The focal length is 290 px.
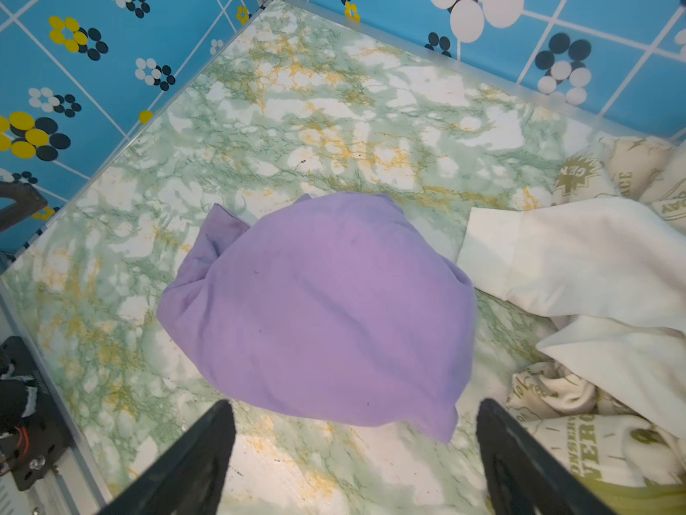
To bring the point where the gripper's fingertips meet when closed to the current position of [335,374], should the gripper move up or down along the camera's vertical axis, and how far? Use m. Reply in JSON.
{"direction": "down", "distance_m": 0.053}

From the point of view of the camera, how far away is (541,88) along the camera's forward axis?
1.371 ft

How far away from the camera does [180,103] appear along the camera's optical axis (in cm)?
53.6

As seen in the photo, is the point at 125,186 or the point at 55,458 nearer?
the point at 55,458

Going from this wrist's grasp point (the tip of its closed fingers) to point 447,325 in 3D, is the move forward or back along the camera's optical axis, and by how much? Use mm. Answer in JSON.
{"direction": "forward", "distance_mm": 133}

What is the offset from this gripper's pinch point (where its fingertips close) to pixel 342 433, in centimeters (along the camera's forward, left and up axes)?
(21.5, 0.2, -12.8)

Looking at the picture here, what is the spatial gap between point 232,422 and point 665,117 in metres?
0.554

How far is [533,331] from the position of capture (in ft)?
1.001

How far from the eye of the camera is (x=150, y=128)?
52.8 cm

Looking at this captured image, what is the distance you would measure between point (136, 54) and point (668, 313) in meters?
0.825

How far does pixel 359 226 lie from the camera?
297 millimetres

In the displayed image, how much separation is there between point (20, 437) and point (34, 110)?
466 mm

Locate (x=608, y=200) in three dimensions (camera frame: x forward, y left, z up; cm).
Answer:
(26.0, -25.0, 5.1)

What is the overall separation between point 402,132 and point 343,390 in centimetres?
34.3

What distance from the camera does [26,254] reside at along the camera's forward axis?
1.632 ft

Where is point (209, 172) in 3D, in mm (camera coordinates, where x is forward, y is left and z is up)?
(466, 213, 129)

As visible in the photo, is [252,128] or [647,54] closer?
[647,54]

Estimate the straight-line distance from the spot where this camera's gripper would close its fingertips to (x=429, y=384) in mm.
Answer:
139

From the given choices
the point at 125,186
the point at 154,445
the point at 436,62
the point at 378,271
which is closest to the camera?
the point at 378,271

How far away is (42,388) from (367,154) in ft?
1.786

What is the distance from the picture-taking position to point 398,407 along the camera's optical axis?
22.8 cm

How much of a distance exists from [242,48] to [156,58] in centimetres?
17.6

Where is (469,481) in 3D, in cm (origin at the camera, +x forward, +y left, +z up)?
(6.5, -2.9, -4.7)

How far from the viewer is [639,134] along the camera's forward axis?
14.61 inches

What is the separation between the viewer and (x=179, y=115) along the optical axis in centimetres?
52.3

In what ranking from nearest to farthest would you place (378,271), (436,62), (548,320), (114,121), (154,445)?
(378,271) → (548,320) → (154,445) → (436,62) → (114,121)

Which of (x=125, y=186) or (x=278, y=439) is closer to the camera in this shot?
(x=278, y=439)
